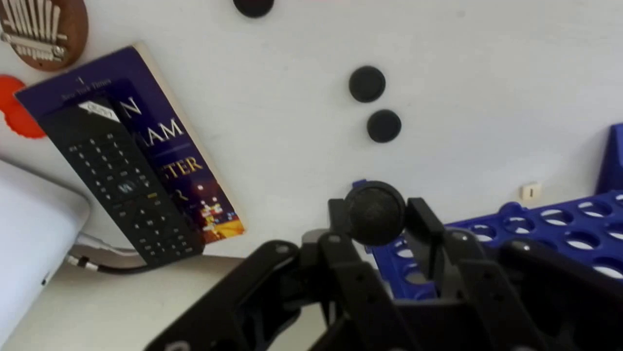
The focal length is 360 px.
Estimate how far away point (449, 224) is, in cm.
37.9
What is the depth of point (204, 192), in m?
0.329
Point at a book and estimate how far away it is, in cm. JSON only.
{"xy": [122, 77], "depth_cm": 26.4}
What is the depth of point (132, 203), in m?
0.298
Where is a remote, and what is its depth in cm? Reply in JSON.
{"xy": [87, 133], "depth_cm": 26.0}
